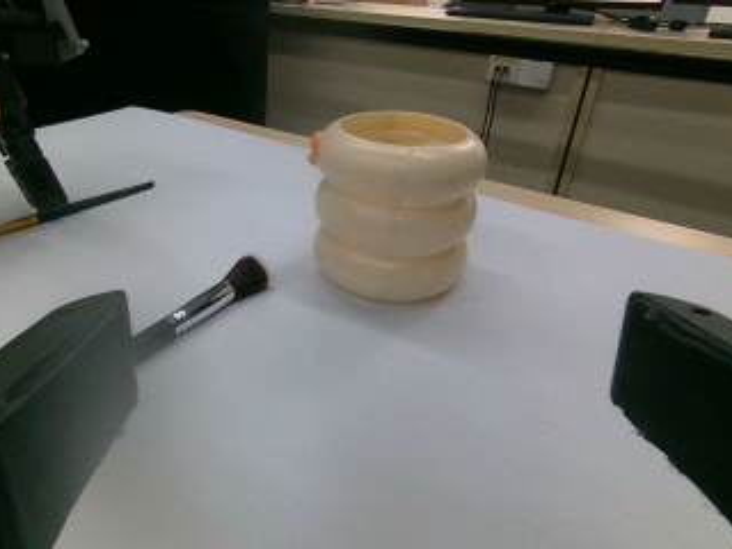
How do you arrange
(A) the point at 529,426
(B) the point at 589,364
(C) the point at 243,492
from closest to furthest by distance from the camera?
(C) the point at 243,492 → (A) the point at 529,426 → (B) the point at 589,364

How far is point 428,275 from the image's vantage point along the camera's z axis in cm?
30.6

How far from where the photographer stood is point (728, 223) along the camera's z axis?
1.389 metres

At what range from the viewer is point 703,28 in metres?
1.462

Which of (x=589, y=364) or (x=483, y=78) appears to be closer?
(x=589, y=364)

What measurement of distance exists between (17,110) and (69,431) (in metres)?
0.334

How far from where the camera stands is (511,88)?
4.774 feet

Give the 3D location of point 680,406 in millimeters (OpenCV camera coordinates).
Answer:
(47, 20, 79)

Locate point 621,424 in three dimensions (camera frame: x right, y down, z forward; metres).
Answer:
(0.121, 0.072, 0.246)

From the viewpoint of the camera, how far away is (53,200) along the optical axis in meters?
0.358

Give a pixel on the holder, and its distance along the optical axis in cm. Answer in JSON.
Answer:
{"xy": [399, 207], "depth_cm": 28.0}

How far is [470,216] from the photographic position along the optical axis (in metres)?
0.304

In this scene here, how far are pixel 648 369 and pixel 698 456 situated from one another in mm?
14

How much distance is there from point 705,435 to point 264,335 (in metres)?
0.231

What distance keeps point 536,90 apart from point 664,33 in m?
0.368

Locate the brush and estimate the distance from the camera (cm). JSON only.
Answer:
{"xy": [211, 300], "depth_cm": 28.7}

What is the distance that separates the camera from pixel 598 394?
0.262 meters

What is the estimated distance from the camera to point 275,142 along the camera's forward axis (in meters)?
0.578

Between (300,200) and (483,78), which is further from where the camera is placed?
(483,78)
